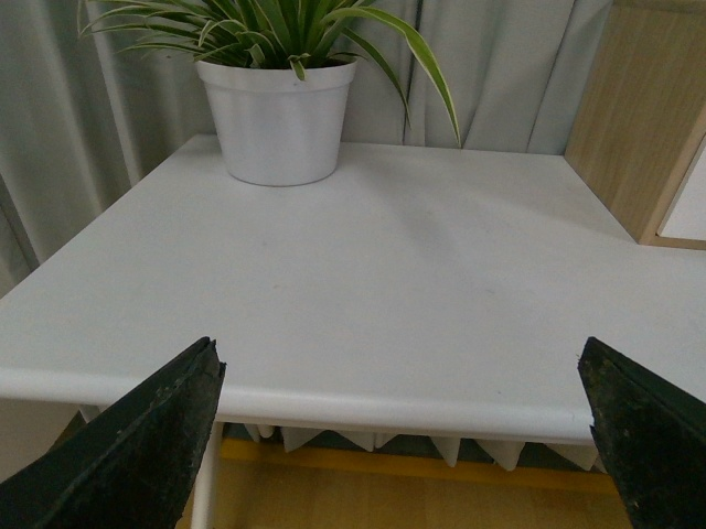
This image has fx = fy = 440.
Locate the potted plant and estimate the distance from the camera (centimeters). (281, 110), 46 cm
